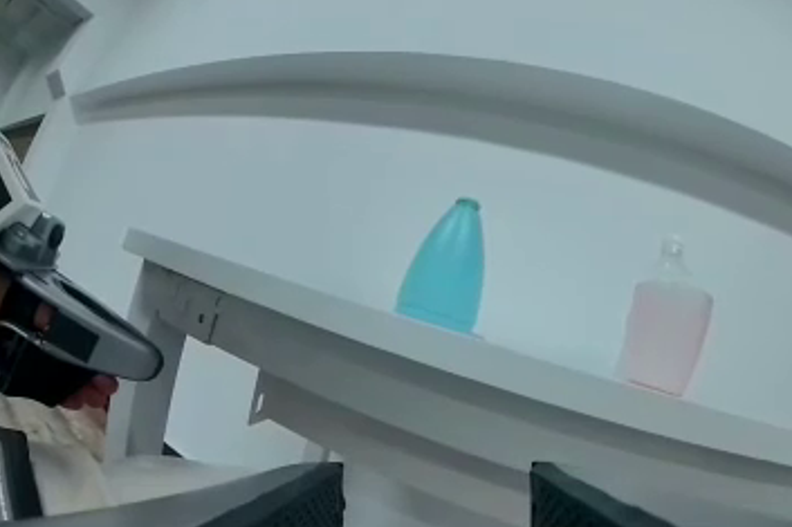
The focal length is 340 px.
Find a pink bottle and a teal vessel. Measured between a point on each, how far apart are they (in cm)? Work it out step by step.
Pink bottle: pixel (667, 319), depth: about 27.4 cm
Teal vessel: pixel (445, 267), depth: about 31.6 cm
Gap in the image plane: about 20.8 cm
Depth gap = 31.6 - 27.4 = 4.2 cm
Total distance = sqrt(gap in the image plane^2 + depth gap^2) = sqrt(20.8^2 + 4.2^2) = 21.2 cm
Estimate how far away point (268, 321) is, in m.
0.251
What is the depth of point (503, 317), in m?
0.822
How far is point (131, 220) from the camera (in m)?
1.176
